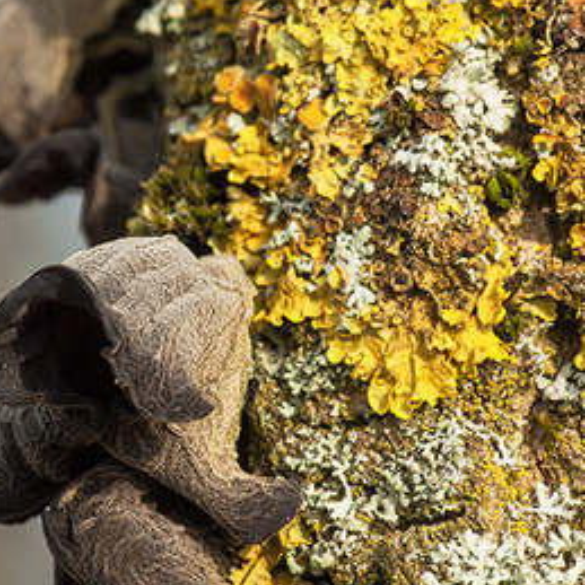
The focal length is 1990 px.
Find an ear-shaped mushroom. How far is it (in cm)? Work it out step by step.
Position in the image: (143, 367)
Edge pixels: (35, 276), (297, 498)
Size in pixels = √((297 - 35)² + (498 - 276)²) = 343 px
Actual size ≈ 3.8 cm
Distance from the camera = focal length × actual size / size in pixels = 1990 × 3.8 / 343 = 22.0 cm
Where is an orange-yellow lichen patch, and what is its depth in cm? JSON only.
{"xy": [267, 579], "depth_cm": 23.0}
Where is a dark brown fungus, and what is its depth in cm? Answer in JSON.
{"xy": [125, 434], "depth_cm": 22.3}
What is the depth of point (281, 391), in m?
0.233
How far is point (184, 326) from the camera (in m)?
0.218
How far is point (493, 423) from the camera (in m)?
0.224
